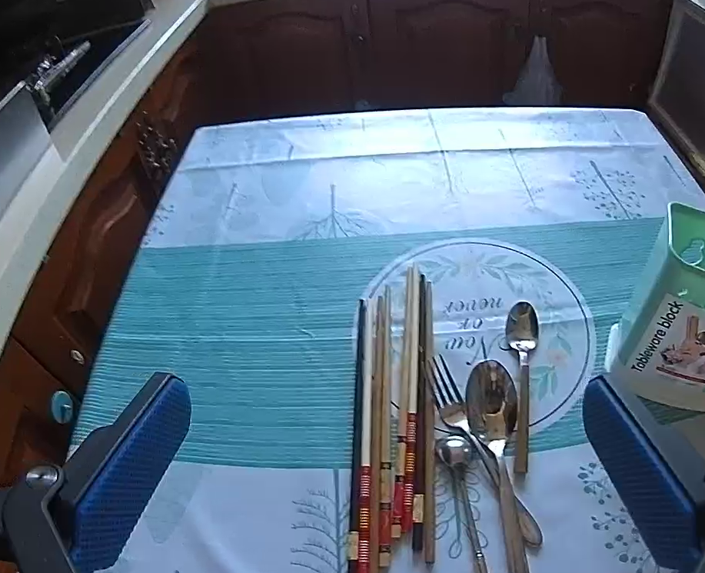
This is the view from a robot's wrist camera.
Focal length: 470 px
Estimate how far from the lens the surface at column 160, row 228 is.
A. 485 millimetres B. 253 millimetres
A. 485 millimetres
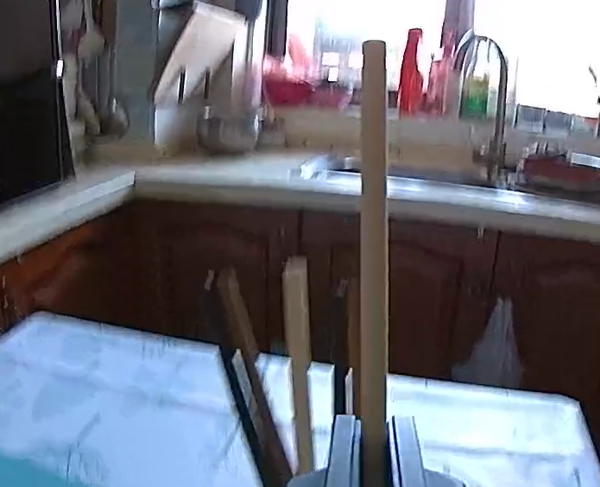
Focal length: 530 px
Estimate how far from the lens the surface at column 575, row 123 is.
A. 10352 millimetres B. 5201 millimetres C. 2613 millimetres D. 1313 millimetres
D. 1313 millimetres
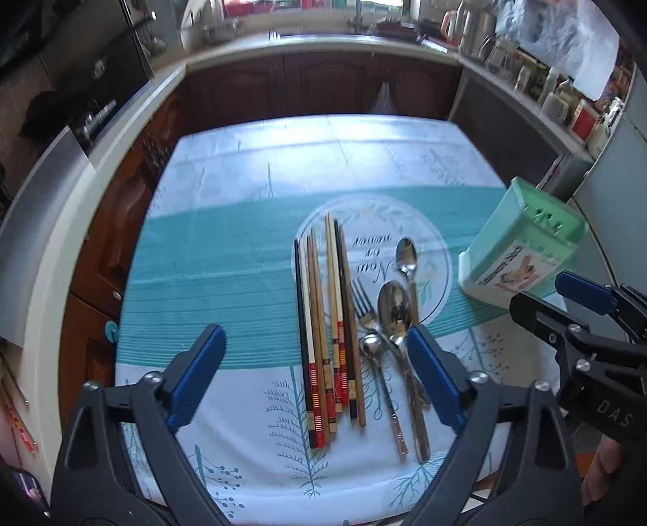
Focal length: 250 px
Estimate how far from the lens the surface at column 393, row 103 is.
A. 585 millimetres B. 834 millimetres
B. 834 millimetres
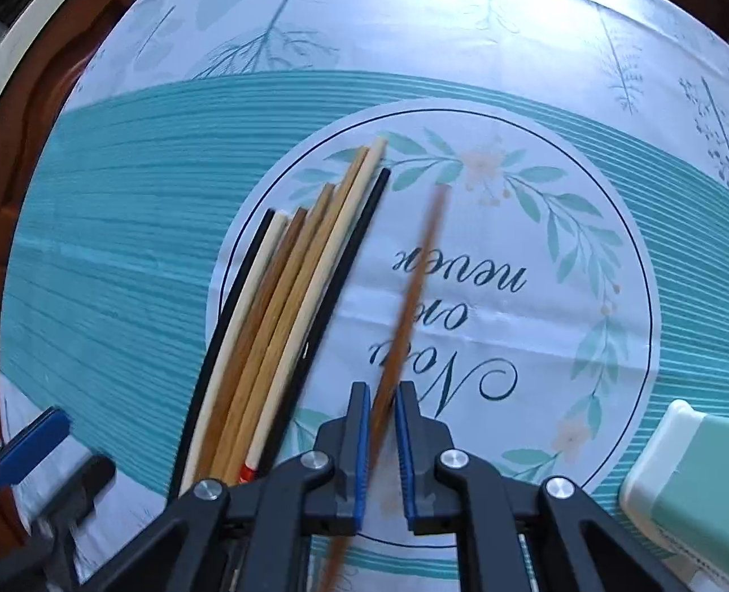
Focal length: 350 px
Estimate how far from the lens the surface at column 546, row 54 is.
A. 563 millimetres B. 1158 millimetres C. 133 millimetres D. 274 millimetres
C. 133 millimetres
